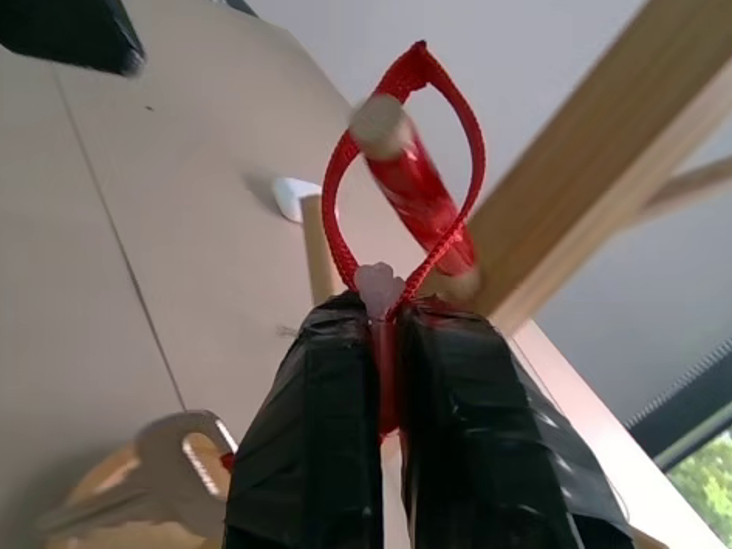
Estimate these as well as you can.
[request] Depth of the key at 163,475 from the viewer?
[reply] The key at 163,475 sits about 18.6 cm away.
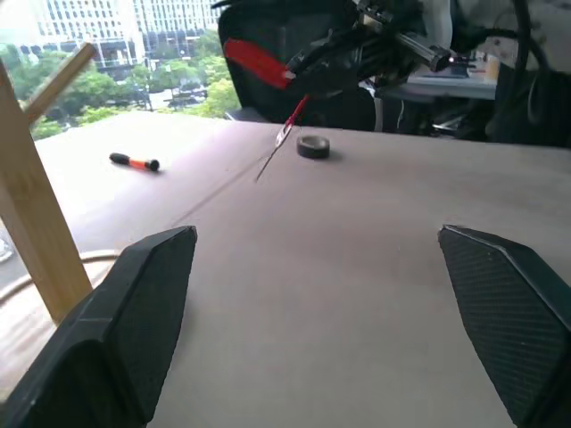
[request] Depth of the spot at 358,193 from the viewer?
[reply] The spot at 358,193 sits about 37.1 cm away.
